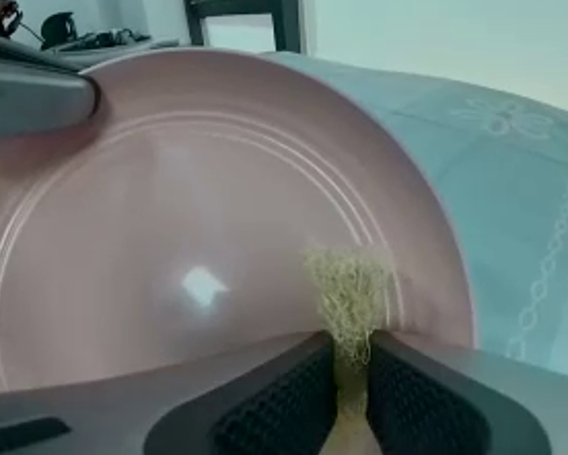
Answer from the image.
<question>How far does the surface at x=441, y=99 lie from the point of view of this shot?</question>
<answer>That's 44.4 centimetres.</answer>
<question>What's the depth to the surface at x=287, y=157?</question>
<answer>15.2 centimetres or so.</answer>
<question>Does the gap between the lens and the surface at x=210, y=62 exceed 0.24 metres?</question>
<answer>Nope</answer>
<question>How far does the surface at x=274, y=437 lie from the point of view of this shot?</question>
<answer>It's roughly 8.0 centimetres from the lens.</answer>
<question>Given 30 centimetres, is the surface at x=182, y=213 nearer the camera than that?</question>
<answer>Yep</answer>
